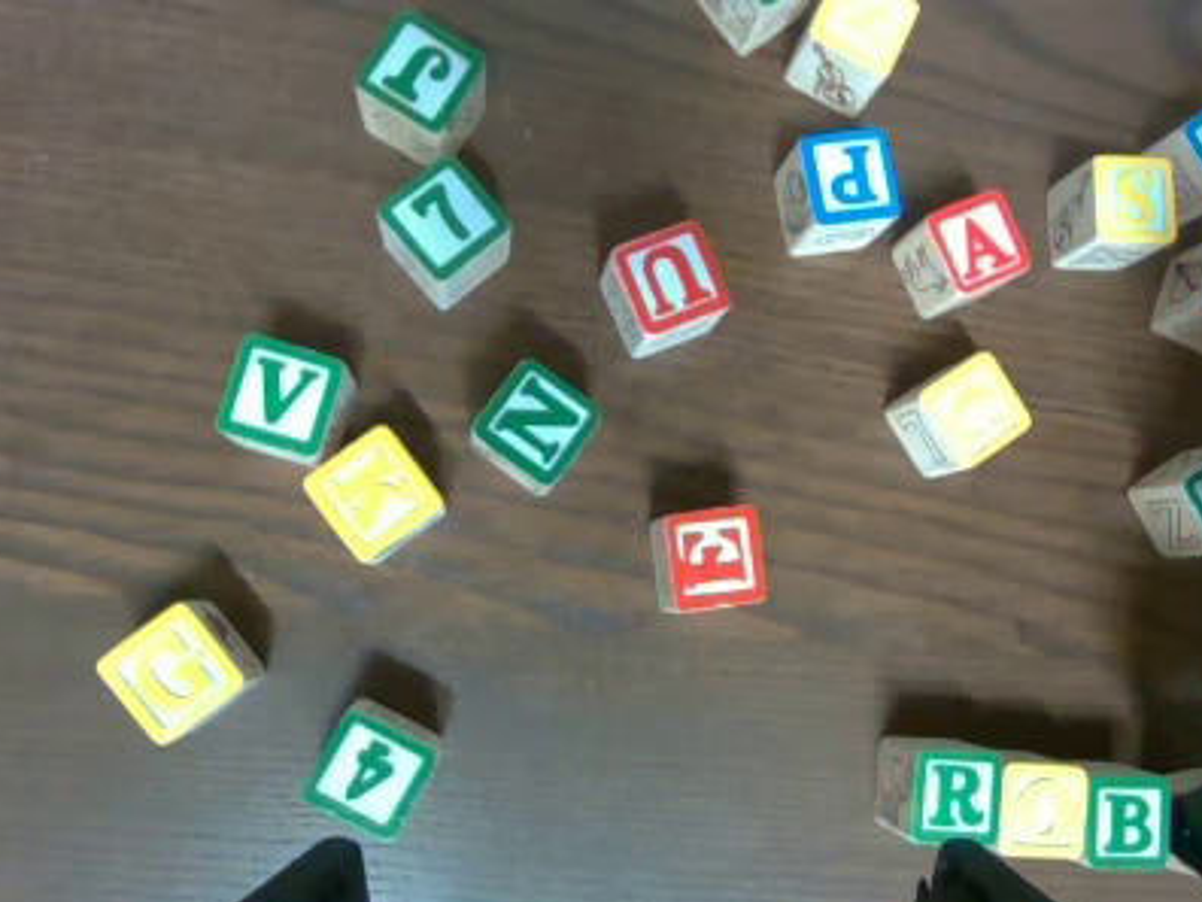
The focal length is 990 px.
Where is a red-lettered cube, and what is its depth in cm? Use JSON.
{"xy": [708, 548], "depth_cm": 30.5}
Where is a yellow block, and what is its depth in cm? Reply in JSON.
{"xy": [371, 490], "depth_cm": 28.9}
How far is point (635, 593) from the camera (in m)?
0.331
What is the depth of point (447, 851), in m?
0.318
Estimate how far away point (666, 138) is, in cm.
34.1
